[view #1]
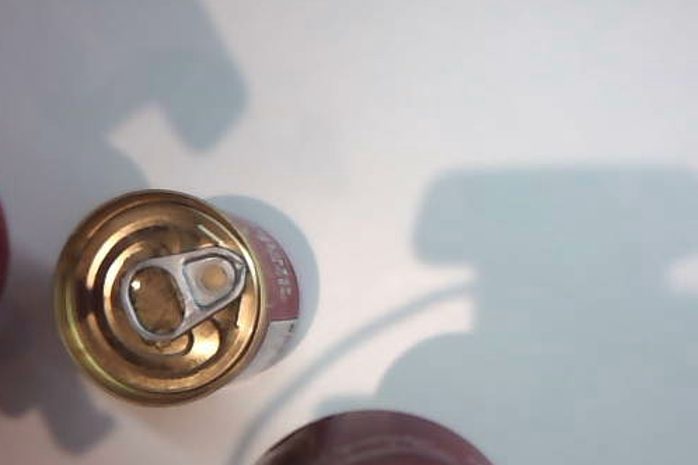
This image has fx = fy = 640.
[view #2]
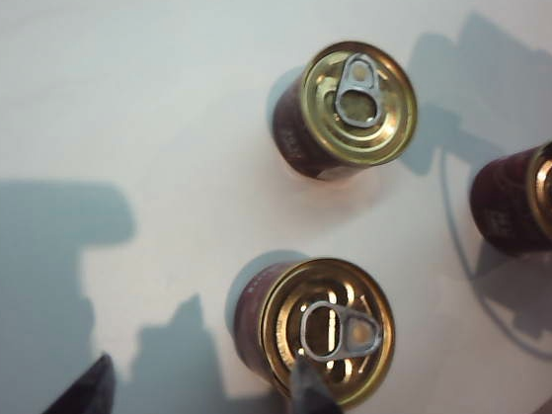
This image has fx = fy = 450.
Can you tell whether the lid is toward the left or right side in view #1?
left
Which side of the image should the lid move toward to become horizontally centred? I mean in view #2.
left
